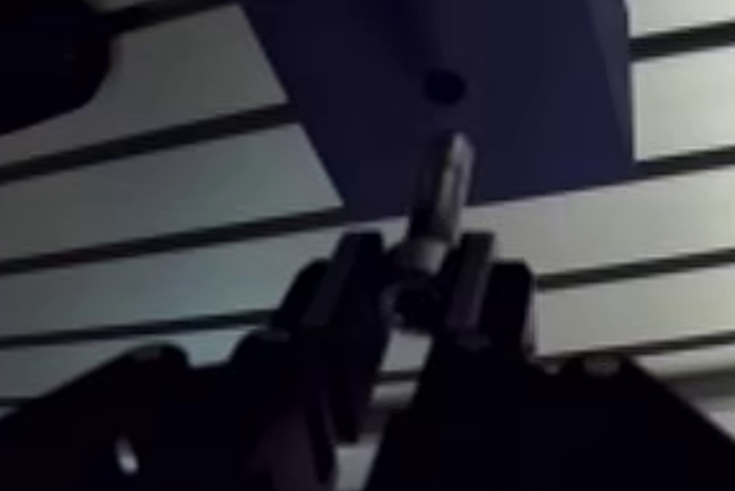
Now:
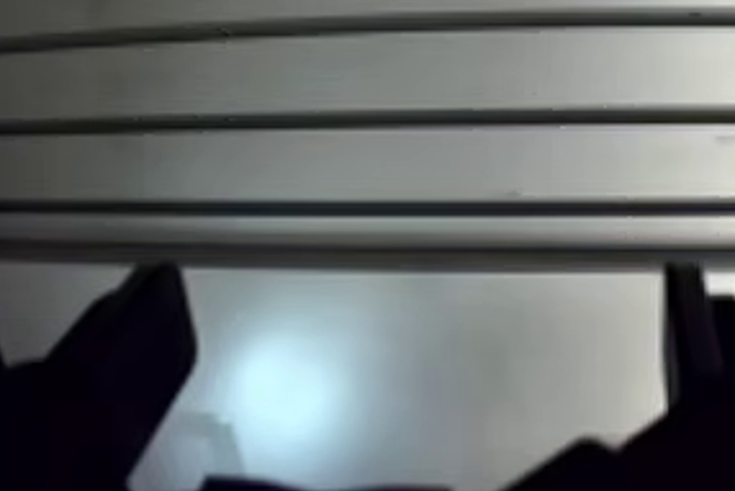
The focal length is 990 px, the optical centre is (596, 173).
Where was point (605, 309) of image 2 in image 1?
hidden
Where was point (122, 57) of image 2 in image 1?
out of view
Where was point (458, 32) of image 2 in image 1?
[121, 258]
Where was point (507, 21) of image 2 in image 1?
[164, 239]
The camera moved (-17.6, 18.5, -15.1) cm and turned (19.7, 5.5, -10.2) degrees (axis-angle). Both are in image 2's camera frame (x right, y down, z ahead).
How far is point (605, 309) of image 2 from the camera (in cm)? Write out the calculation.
Same point in image 1: hidden, so can't triangulate
Depth: about 52.1 cm
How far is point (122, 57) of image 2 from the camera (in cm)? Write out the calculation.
Same point in image 1: out of view, so can't triangulate
Depth: about 48.2 cm
